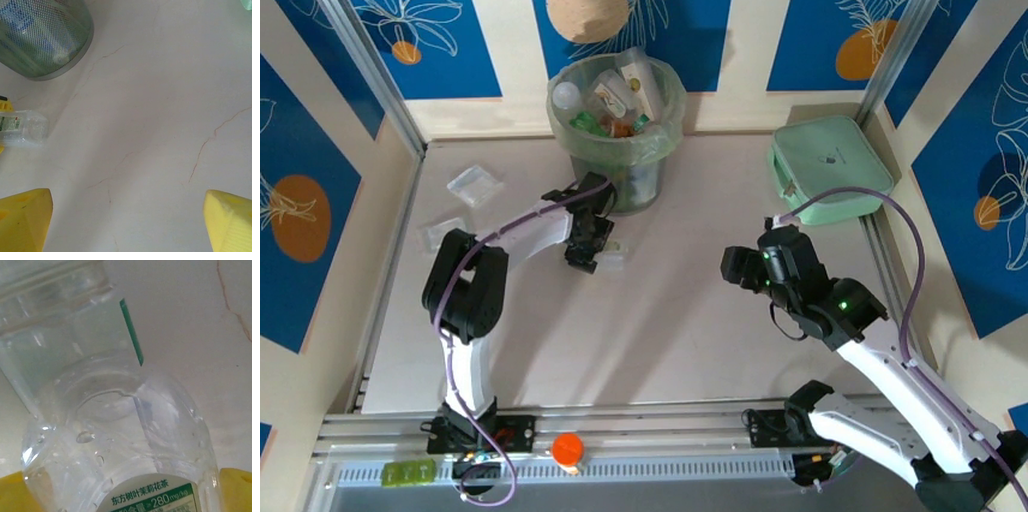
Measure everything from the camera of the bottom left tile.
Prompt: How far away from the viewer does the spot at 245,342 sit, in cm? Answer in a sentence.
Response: The spot at 245,342 sits 12.3 cm from the camera.

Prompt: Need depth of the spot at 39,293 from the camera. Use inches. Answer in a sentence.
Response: In this image, the depth of the spot at 39,293 is roughly 3.5 in.

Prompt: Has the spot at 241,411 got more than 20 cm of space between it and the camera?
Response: No

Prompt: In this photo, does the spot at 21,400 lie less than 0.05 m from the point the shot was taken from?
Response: No

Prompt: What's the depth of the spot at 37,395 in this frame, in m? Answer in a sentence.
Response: The depth of the spot at 37,395 is 0.102 m.

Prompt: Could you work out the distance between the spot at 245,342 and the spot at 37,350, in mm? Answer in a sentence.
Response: The distance of the spot at 245,342 from the spot at 37,350 is about 103 mm.

